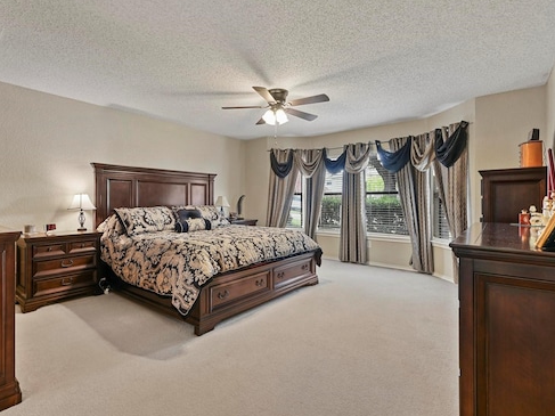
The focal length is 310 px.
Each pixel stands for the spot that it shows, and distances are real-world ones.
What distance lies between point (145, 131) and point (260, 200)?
2.83m

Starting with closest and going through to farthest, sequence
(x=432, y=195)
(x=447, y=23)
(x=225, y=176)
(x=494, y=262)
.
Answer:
(x=494, y=262), (x=447, y=23), (x=432, y=195), (x=225, y=176)

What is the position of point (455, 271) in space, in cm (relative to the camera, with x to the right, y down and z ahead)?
(250, 90, 466)

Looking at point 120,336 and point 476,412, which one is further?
point 120,336

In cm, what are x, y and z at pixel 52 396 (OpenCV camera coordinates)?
(-143, 119, 184)

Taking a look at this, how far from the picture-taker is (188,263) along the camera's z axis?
2.89 meters

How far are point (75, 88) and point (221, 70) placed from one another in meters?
1.94

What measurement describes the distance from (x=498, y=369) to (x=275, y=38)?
2.55m

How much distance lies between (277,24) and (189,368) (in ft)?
8.79

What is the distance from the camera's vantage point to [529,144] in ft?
10.4

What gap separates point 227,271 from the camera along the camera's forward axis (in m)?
3.13

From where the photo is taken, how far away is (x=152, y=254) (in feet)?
10.7

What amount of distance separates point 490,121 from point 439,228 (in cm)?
181

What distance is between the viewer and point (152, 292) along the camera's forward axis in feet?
10.9

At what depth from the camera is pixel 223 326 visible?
3.01 m

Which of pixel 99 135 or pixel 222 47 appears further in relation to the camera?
pixel 99 135

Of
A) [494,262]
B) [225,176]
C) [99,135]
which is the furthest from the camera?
[225,176]

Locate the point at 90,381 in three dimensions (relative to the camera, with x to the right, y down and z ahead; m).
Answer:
(-1.29, 1.18, 2.01)

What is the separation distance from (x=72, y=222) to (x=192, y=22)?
3.30m

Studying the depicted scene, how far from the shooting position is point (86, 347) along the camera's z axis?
246 centimetres

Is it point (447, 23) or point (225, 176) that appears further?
point (225, 176)

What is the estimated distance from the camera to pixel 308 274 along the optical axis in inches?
174

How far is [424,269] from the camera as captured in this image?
526 centimetres
